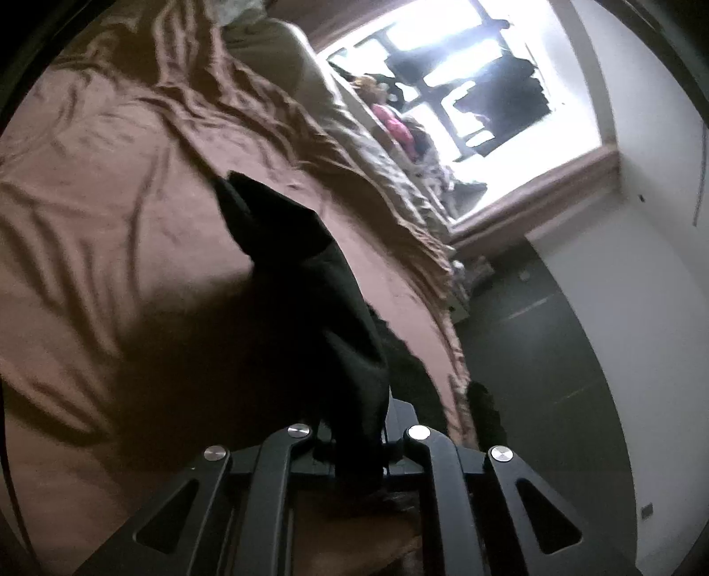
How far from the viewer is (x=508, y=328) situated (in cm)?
168.2

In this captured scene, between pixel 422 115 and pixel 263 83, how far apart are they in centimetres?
178.9

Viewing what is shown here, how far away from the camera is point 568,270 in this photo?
4.982 feet

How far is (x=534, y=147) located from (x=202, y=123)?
96.65 inches

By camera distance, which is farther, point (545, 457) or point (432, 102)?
point (432, 102)

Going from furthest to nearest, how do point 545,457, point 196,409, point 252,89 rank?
point 545,457 > point 252,89 > point 196,409

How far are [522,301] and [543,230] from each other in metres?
0.69

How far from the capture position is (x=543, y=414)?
126.2cm

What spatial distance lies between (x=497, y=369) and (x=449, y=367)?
3.371ft

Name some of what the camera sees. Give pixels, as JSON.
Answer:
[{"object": "brown bed", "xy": [111, 221]}]

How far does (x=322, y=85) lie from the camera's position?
76.3 cm

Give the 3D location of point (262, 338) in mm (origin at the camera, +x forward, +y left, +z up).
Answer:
(298, 108, -37)

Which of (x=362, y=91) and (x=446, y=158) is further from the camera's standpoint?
(x=446, y=158)

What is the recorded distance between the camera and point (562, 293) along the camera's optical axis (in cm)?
149.5

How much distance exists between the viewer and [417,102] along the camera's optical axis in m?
1.72

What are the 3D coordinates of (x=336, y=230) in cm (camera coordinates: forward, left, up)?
(62.5, 4.5, 18.1)

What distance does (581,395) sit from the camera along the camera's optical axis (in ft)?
3.74

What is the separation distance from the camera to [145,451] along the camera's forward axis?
0.14 m
